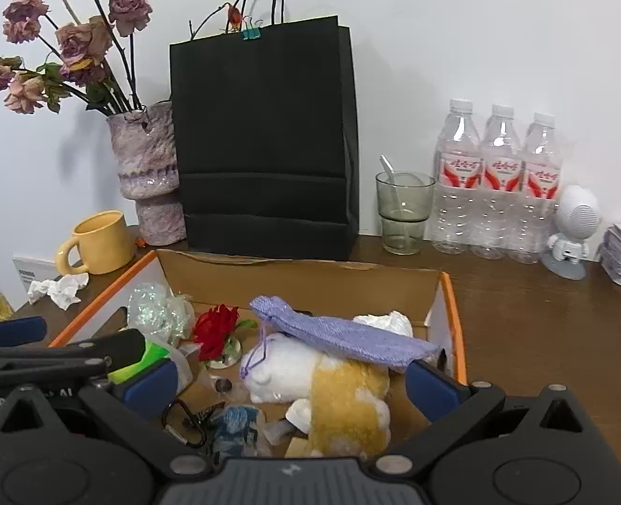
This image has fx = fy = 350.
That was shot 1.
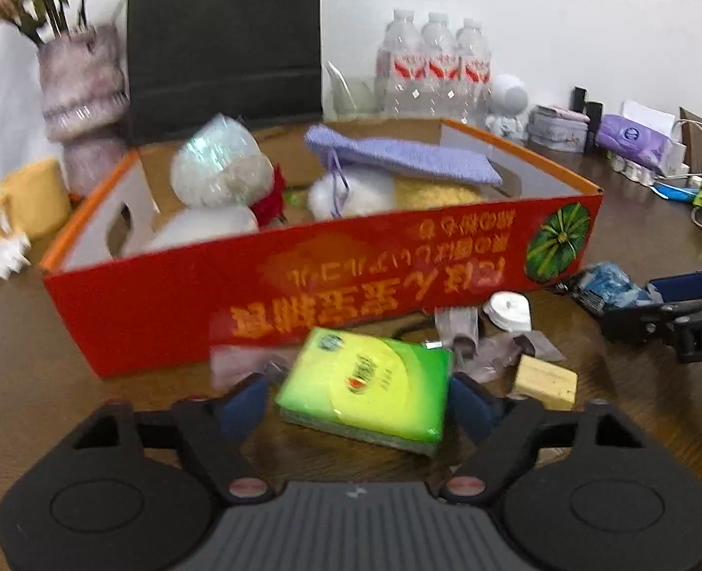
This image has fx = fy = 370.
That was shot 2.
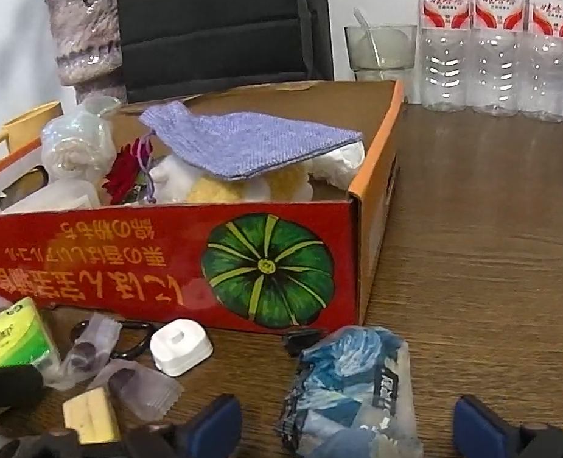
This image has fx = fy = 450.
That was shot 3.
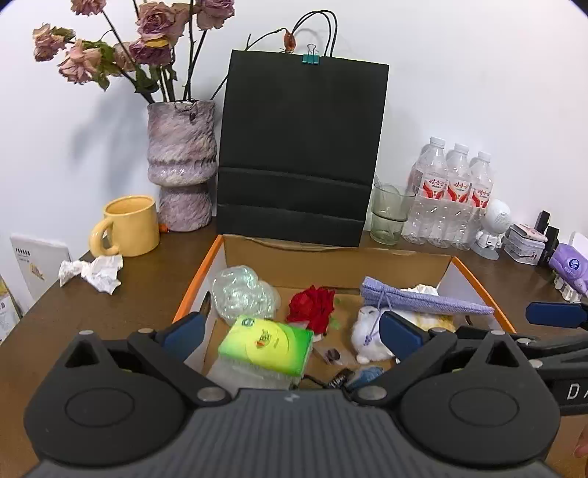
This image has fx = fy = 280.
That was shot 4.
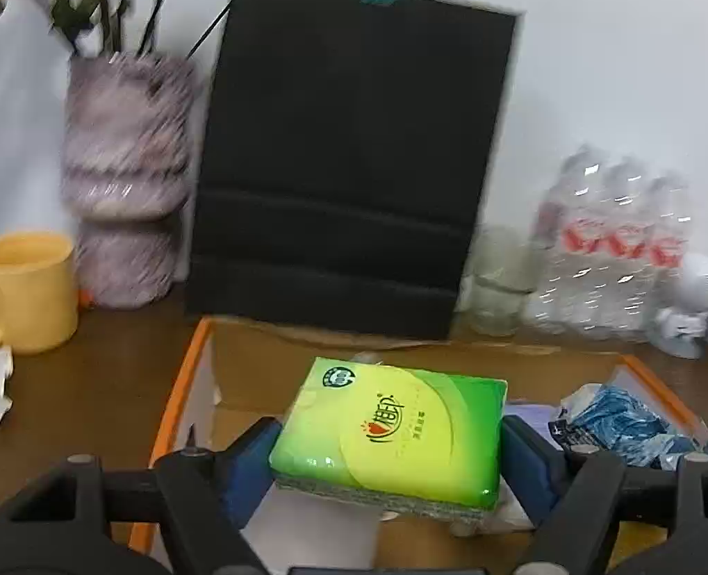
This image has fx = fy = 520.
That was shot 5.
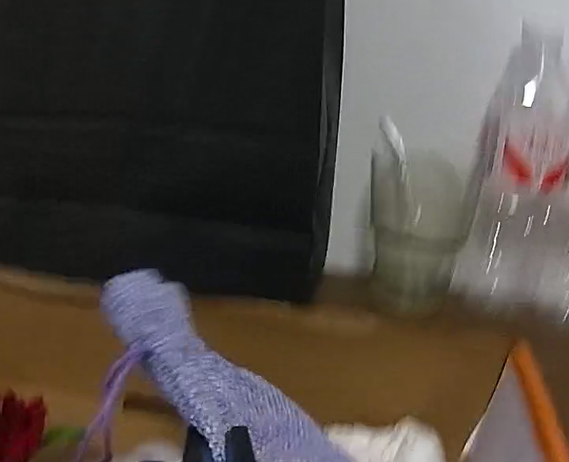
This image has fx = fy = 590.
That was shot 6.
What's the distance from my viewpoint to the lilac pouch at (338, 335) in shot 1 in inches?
10.1 inches or so.
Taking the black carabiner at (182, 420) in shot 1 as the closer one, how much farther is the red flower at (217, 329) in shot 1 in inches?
Around 1.9 inches, I think.
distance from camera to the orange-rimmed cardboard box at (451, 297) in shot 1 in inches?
11.2 inches.
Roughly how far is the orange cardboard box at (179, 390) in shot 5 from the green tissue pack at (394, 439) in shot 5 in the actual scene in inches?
About 6.2 inches.
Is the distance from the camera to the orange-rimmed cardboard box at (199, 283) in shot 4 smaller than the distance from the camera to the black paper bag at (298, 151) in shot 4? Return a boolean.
true
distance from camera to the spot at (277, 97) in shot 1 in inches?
16.0 inches or so.
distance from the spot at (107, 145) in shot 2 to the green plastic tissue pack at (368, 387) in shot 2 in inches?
I'd say 19.2 inches.
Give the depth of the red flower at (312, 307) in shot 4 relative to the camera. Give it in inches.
11.1 inches.
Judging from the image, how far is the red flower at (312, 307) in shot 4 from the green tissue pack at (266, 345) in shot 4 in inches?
Estimated: 3.6 inches.
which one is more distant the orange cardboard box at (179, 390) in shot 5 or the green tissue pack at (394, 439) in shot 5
It's the orange cardboard box.
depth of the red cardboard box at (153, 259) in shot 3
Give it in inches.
About 8.0 inches from the camera.
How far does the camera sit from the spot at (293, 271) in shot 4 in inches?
The camera is 14.2 inches from the spot at (293, 271) in shot 4.
